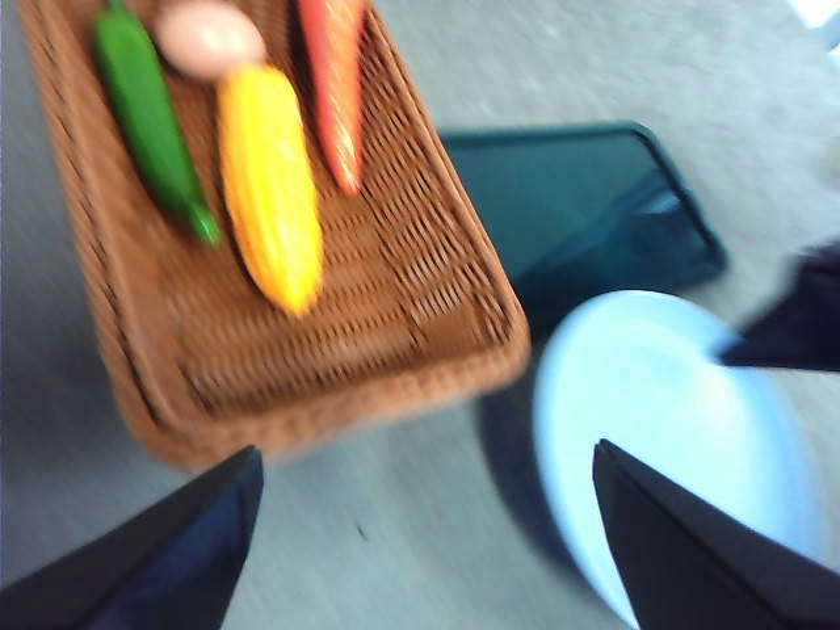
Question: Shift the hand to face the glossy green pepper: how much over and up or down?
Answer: Left by 14.6cm and up by 5.8cm.

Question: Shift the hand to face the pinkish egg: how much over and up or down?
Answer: Left by 12.4cm and up by 10.1cm.

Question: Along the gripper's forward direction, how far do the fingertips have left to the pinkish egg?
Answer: 26.6cm.

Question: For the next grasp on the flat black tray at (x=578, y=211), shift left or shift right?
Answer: Right.

